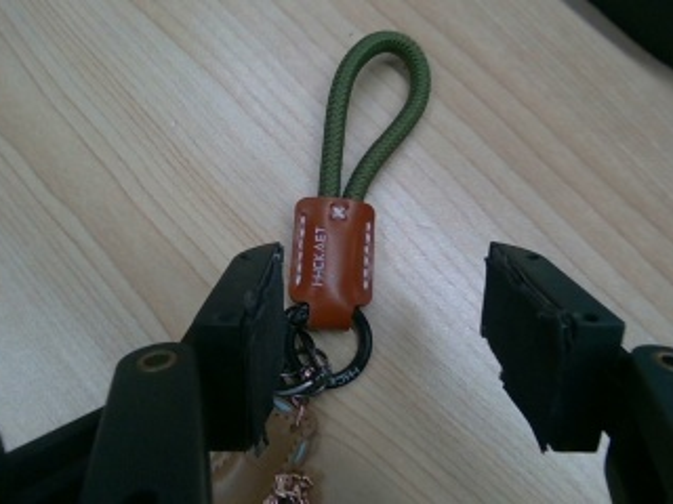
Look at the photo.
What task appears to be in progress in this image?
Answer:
Grasping a keychain
Of the two, the keychain @ (x=339, y=253) and the surface at (x=613, y=364), which one is farther back?
Answer:
the keychain @ (x=339, y=253)
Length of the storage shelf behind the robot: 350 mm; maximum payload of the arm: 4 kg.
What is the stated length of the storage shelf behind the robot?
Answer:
The stated length of the storage shelf is 350 mm.
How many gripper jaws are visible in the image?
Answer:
There are two gripper jaws visible.
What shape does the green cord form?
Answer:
The green cord forms a teardrop-shaped loop.
